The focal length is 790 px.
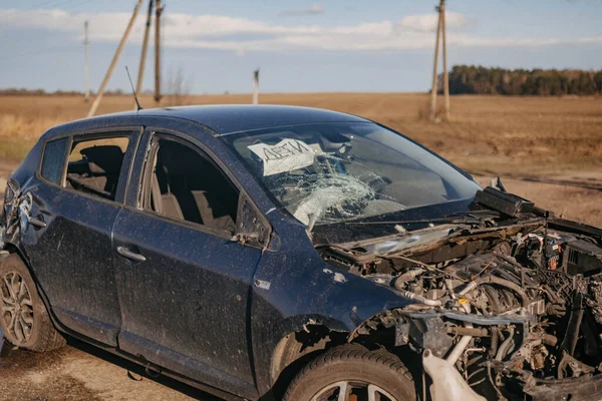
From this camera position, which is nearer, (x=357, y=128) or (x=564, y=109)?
(x=357, y=128)

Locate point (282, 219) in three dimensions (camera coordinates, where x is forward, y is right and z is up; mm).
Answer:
(3992, -94, -94)

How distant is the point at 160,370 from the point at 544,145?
72.7ft

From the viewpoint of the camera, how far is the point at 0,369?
18.1 ft

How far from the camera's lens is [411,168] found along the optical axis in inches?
202

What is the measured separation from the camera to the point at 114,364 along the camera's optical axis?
5.62 metres

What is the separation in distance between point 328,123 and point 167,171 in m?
1.10

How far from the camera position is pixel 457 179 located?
523 centimetres

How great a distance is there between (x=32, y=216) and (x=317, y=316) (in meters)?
2.72

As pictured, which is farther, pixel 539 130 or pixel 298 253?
pixel 539 130

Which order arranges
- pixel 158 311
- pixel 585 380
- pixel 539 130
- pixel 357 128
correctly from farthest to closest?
pixel 539 130
pixel 357 128
pixel 158 311
pixel 585 380

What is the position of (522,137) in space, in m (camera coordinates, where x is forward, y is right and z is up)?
(28.98, 8.14, 2.31)

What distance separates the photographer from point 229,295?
3.96 metres

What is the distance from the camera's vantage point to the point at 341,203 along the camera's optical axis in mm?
4426

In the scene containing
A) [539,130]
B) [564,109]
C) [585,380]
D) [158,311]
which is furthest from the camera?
[564,109]

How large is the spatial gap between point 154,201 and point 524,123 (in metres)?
39.1

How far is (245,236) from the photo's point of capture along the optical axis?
13.1 ft

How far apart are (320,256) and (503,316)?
0.89 m

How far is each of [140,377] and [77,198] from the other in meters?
1.28

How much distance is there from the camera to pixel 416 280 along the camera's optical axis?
382 cm

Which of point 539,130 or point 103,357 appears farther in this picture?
point 539,130

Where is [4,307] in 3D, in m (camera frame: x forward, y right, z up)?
(5.80, -2.19, -0.79)

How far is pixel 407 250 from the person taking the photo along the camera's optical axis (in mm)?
4000
